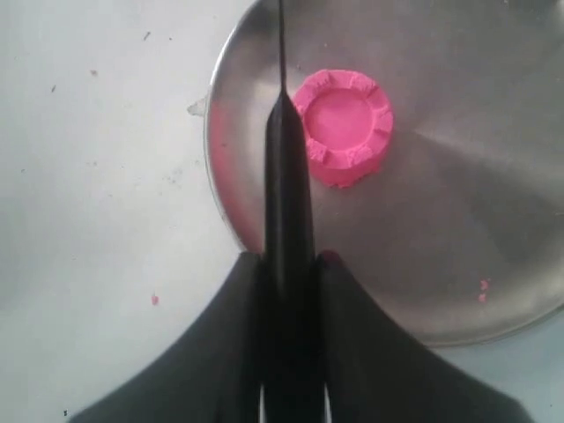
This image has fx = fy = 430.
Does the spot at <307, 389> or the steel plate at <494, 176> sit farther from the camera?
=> steel plate at <494, 176>
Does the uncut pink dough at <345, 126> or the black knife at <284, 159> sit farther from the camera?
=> uncut pink dough
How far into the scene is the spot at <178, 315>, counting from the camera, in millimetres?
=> 276
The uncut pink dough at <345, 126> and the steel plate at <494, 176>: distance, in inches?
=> 4.0
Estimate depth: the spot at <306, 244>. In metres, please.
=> 0.118
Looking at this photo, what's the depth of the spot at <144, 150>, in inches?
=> 12.1
